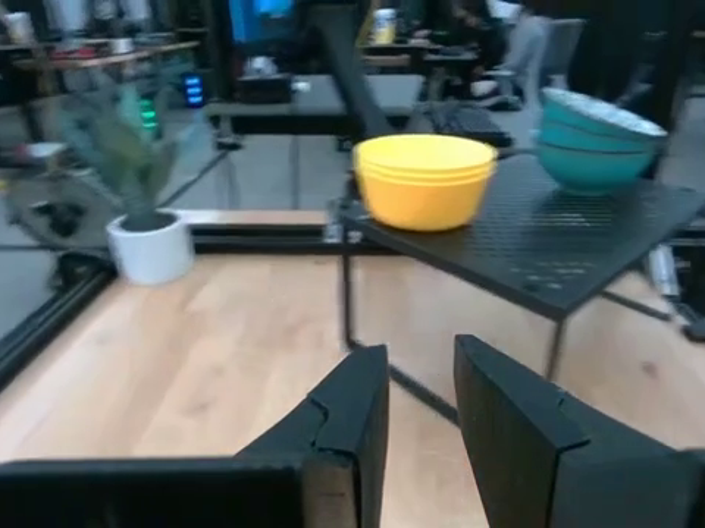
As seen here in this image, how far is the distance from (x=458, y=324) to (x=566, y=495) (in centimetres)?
49.9

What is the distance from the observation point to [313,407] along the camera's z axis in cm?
7.2

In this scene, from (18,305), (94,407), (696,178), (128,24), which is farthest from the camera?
(128,24)

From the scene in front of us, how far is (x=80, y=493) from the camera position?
0.122ft

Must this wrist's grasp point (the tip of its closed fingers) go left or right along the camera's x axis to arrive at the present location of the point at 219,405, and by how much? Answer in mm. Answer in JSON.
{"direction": "left", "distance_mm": 136}

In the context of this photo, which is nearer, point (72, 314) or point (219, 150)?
point (72, 314)

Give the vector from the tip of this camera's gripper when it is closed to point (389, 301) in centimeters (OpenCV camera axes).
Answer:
(3.3, 2.6, 48.0)

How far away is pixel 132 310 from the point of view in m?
0.585

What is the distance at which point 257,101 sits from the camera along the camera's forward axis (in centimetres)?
105.1

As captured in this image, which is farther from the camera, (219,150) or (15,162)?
(15,162)

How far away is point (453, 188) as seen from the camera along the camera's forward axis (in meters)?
0.371

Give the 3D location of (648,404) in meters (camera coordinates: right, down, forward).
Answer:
(0.272, 0.129, 0.421)

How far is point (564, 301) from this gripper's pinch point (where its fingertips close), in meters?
0.225

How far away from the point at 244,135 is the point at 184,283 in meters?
0.546

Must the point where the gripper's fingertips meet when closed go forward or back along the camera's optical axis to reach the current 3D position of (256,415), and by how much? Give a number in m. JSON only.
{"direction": "forward", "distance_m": 0.317}

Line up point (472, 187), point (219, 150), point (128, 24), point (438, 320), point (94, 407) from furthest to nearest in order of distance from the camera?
point (128, 24)
point (219, 150)
point (438, 320)
point (94, 407)
point (472, 187)

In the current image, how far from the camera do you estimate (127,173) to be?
580mm

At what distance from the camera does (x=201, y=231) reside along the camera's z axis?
75.7 centimetres

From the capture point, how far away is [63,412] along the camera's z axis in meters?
0.435

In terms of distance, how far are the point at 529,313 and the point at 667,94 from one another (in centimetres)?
33.0

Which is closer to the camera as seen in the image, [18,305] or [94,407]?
[94,407]

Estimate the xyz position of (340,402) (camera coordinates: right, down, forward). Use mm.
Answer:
(-2, 21, 73)

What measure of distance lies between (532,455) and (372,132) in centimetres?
63.6

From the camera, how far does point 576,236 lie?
0.384 m

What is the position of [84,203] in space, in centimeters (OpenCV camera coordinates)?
(-125.5, -28.5, 226.9)

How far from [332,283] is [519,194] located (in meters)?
0.268

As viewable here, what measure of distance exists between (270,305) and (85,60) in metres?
4.577
